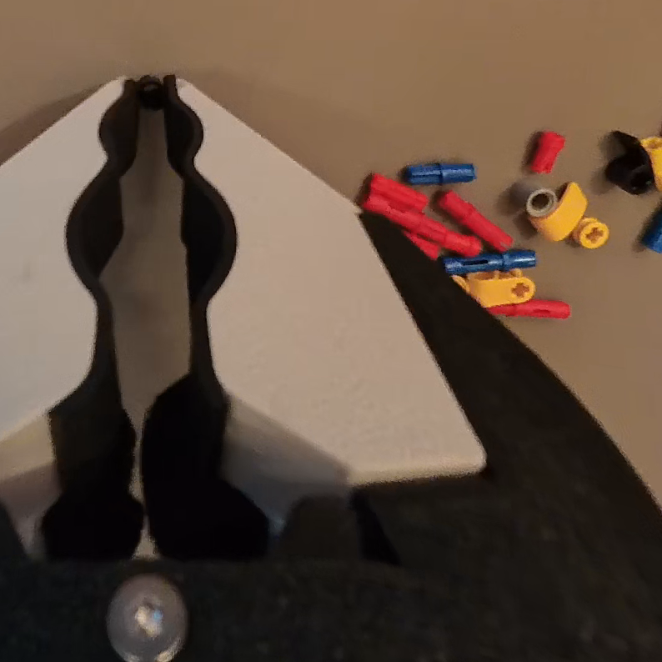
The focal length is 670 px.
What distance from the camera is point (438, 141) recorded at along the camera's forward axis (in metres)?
0.170

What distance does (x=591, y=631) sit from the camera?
6.7 centimetres

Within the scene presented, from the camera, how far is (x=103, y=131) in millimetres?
104

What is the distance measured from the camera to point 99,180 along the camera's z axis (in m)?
0.094

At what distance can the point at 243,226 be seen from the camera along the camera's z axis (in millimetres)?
93

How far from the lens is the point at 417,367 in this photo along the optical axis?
8.1 centimetres

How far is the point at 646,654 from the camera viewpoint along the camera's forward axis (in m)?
0.067

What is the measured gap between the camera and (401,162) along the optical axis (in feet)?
0.561
